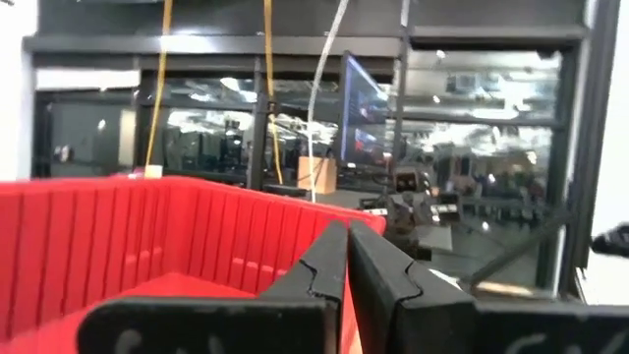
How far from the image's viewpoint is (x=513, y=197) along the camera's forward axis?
3.269 metres

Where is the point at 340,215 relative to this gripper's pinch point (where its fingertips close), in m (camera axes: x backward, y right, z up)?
(-0.492, 0.034, -0.048)

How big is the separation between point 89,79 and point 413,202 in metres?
4.899

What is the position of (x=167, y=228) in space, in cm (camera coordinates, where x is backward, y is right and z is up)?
(-65.4, -30.9, -10.0)

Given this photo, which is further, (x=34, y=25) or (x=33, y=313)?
(x=34, y=25)

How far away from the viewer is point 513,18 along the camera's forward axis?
2693 millimetres

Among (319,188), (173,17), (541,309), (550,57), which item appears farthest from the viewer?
(173,17)

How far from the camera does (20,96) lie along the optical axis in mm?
3930

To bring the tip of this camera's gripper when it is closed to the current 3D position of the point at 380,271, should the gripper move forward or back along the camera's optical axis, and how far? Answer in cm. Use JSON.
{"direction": "back", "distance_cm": 4.0}

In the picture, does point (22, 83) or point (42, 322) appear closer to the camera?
point (42, 322)

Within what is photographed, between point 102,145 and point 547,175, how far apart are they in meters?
5.289

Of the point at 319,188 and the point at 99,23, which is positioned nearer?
the point at 319,188

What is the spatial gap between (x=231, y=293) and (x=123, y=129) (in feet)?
14.090

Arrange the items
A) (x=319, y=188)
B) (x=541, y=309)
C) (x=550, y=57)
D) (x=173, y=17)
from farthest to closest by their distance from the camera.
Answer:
(x=173, y=17), (x=550, y=57), (x=319, y=188), (x=541, y=309)

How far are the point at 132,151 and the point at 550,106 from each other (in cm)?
484.7

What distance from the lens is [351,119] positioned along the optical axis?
1070 millimetres

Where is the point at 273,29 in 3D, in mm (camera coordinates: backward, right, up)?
(-3245, -447, 1549)

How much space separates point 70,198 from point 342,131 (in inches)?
29.03

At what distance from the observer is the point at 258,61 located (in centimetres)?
352.2

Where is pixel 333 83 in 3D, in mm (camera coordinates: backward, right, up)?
(-3138, 161, 958)

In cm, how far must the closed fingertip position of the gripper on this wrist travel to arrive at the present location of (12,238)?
46.4

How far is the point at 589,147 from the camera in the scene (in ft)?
2.153

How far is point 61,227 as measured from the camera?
0.435 metres

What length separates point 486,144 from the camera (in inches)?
129.37

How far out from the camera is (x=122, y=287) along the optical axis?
0.559m

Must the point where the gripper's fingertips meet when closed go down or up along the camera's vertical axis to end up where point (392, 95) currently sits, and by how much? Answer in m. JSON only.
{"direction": "up", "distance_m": 0.811}

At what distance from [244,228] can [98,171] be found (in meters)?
4.558
